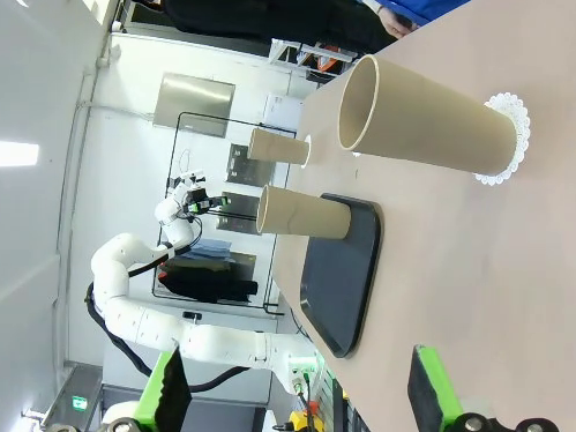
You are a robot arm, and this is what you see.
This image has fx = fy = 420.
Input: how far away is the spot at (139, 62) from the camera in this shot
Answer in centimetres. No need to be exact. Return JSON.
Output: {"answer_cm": 475}
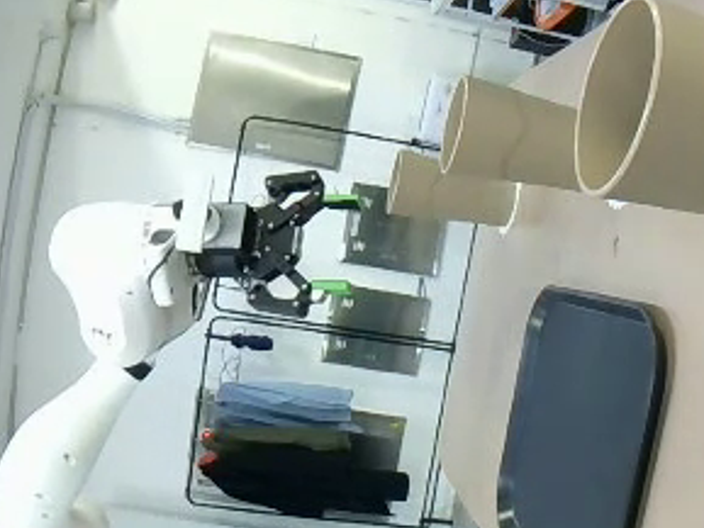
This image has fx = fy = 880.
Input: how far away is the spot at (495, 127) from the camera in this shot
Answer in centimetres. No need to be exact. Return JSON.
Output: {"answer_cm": 81}
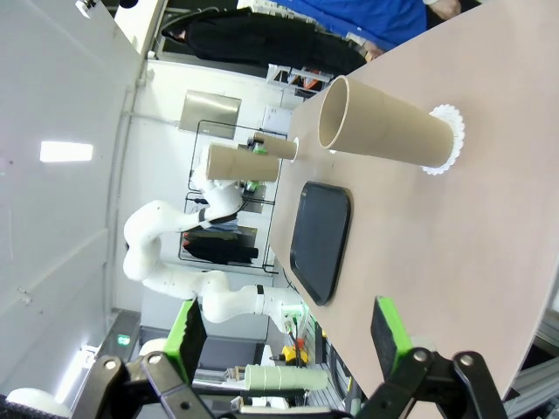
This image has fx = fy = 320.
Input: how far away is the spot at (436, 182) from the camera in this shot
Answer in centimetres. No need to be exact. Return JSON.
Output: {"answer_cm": 38}
